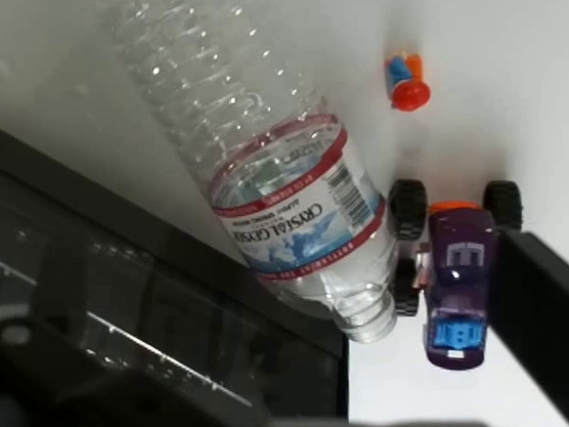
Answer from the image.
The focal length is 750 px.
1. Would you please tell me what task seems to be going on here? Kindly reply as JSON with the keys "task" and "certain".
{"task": "possibly picking up or sorting items on a white surface", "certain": false}
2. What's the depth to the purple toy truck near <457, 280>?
Roughly 33.4 cm.
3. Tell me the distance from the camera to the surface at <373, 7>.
Roughly 32.7 cm.
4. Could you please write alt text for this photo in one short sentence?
A clear plastic bottle lies on a white surface beside a purple toy truck and a small orange, blue and red toy.
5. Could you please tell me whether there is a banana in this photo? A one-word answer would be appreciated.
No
